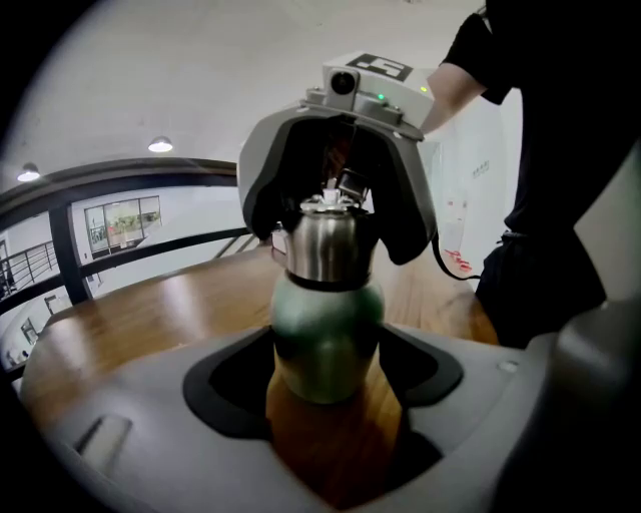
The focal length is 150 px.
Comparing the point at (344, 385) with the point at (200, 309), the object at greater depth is the point at (200, 309).
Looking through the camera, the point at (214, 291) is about 22.8 cm away.
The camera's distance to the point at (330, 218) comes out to 7.5 cm.
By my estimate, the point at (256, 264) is 35.8 cm from the camera.
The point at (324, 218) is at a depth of 7.5 cm.
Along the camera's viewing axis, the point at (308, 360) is 8.7 cm out.
